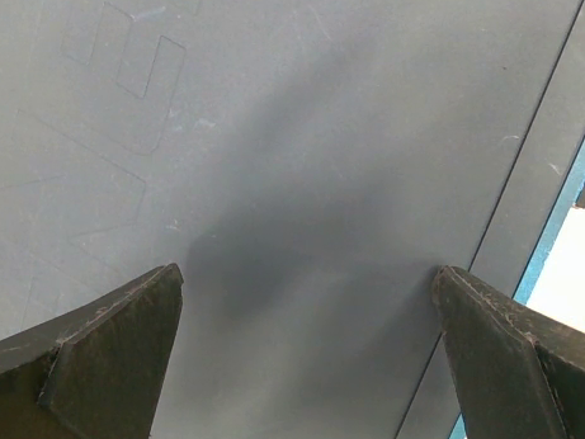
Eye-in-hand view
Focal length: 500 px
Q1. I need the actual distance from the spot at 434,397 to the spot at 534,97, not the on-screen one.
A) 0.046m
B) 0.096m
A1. B) 0.096m

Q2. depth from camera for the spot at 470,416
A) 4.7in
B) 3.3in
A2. A) 4.7in

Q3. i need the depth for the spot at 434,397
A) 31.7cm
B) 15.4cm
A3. B) 15.4cm

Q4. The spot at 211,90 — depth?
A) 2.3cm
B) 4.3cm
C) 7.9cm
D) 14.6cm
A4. D) 14.6cm

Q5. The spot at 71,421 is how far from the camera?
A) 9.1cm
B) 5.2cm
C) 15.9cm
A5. A) 9.1cm

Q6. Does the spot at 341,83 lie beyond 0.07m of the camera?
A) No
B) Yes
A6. B) Yes

